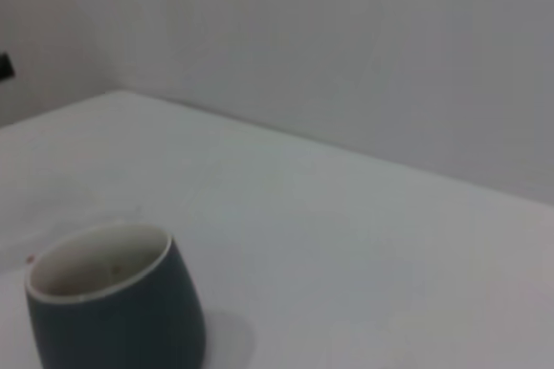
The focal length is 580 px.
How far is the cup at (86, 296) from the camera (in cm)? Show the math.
Physical span ≈ 9.2 cm
Edges: (27, 296), (197, 296)
Apparent span = 197 - 27 = 170 px
Distance from the camera = focal length × physical span / apparent span = 580 × 9.2 / 170 = 31.4 cm
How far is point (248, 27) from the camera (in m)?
0.66
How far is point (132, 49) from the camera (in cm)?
86.7
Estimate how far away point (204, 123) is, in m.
0.76
